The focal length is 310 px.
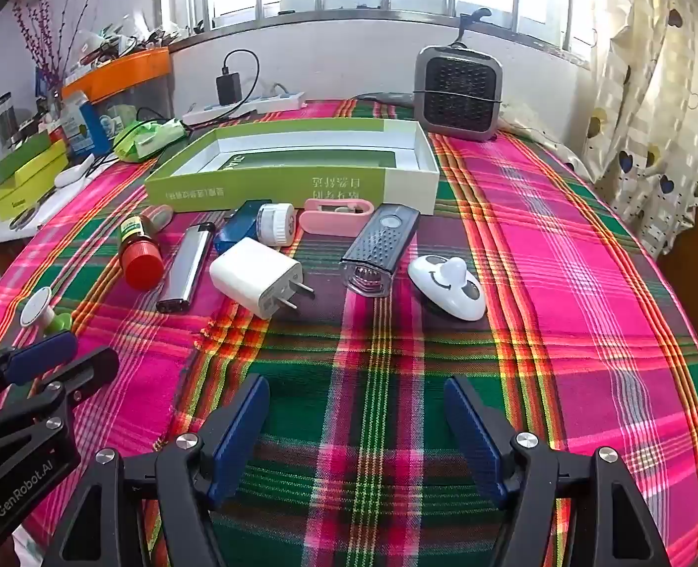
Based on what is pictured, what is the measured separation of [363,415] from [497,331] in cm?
8.0

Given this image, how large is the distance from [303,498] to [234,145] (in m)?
0.36

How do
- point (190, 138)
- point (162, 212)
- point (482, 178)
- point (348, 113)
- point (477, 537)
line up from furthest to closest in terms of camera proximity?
1. point (348, 113)
2. point (190, 138)
3. point (482, 178)
4. point (162, 212)
5. point (477, 537)

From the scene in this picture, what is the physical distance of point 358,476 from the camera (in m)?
0.09

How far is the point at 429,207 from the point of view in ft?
0.69

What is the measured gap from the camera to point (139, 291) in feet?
0.54

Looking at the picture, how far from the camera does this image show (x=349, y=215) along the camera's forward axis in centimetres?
18.7

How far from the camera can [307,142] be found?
318 millimetres

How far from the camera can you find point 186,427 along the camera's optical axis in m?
0.10

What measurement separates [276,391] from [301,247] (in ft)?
0.32

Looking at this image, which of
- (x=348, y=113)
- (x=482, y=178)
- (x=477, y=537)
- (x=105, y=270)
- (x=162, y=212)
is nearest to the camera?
(x=477, y=537)

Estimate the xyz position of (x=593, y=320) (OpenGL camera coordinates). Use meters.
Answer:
(0.148, -0.020, -0.141)

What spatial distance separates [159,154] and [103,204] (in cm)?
14.5

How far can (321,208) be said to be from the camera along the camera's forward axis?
0.664 feet

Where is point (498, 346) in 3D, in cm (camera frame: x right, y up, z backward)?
(7.2, -3.0, -13.2)

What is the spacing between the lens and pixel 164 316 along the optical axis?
0.15m

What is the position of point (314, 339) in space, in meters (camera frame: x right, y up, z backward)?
(-0.016, -0.026, -0.140)

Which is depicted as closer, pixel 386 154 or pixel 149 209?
pixel 149 209

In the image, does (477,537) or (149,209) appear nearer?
(477,537)

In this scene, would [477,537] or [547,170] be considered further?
[547,170]

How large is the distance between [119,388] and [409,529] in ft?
0.48

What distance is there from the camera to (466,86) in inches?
12.33

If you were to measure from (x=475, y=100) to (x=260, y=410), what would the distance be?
1.349ft
